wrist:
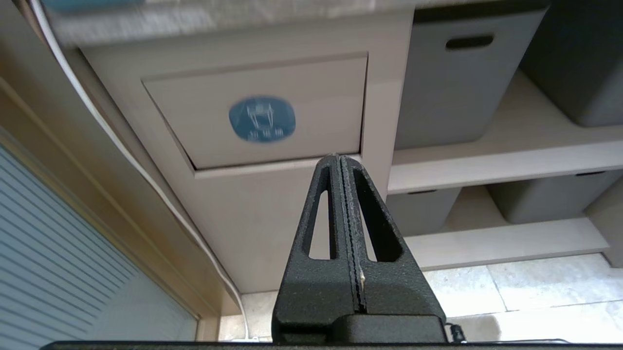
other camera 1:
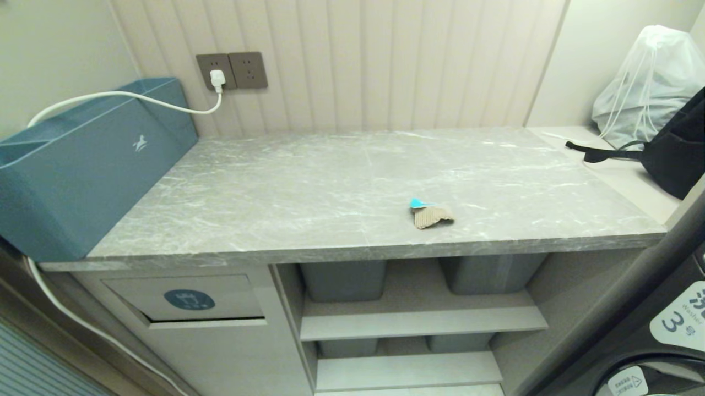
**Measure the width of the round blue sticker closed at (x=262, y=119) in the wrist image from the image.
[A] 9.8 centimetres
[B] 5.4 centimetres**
A

